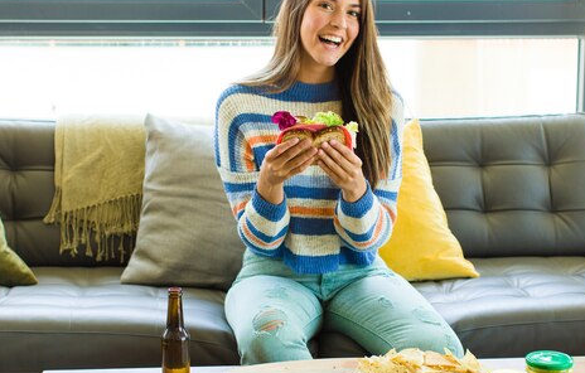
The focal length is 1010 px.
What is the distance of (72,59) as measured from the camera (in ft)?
11.1

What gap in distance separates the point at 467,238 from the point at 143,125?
39.9 inches

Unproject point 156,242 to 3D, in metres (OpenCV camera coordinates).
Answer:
(-0.36, 0.15, 2.73)

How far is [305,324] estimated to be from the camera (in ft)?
7.14

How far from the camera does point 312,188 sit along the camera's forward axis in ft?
7.80

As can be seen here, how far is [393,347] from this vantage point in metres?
2.08

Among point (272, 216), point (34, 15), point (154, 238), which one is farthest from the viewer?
point (34, 15)

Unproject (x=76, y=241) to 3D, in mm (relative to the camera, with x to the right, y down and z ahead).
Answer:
(-609, 155, 2872)

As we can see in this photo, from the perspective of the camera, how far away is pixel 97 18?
329 cm

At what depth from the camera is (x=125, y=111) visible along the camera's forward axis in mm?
3452

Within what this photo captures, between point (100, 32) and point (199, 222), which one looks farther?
point (100, 32)

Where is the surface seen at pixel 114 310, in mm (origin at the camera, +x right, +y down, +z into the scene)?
(-415, 289, 2368)

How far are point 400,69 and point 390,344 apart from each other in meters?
1.61

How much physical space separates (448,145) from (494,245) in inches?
13.1

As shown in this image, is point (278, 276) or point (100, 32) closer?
point (278, 276)

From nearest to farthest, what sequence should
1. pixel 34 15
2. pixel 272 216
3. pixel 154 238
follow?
pixel 272 216 < pixel 154 238 < pixel 34 15

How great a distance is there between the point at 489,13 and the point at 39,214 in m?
1.64

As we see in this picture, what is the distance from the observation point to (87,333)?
228 cm

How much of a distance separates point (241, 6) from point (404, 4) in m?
0.55

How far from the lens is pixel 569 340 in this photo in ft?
7.89

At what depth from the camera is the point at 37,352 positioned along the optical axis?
2272mm

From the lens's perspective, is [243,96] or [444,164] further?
[444,164]

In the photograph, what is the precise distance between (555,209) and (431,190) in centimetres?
44
